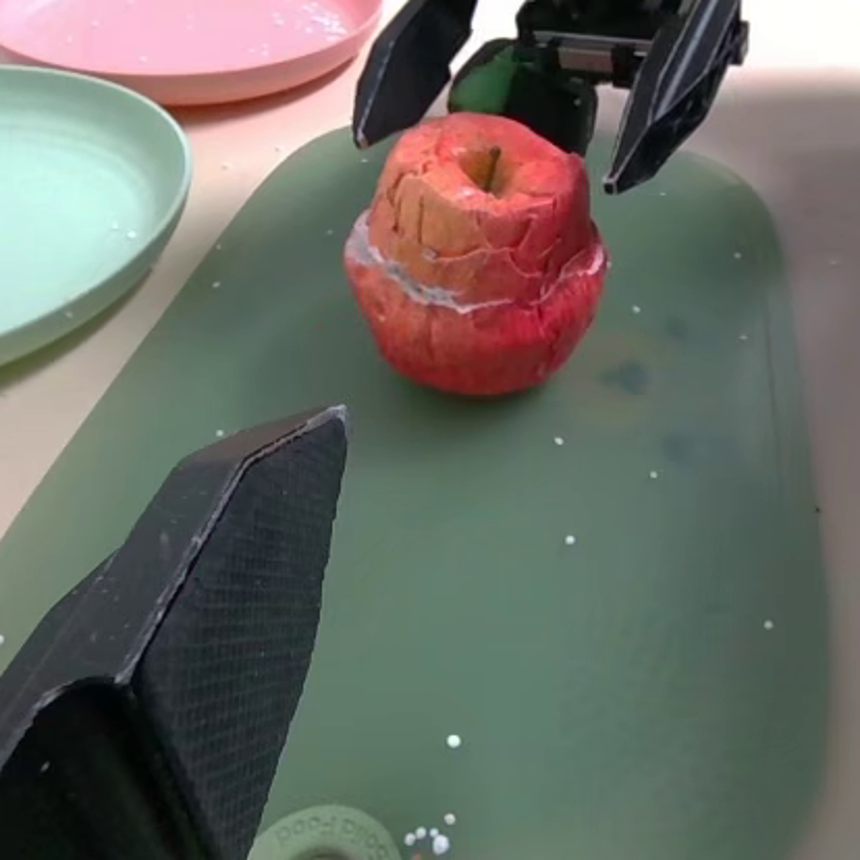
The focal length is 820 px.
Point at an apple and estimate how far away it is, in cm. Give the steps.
Position in the image: (480, 256)
Opposite edges: (420, 384), (540, 135)
Size in the image = sqrt((540 - 420)^2 + (384 - 135)^2) = 276 px
Actual size ≈ 7.5 cm
Distance from the camera = focal length * actual size / size in the image = 820 * 7.5 / 276 = 22.3 cm
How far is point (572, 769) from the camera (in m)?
0.17
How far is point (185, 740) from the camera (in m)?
0.06
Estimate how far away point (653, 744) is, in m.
0.18
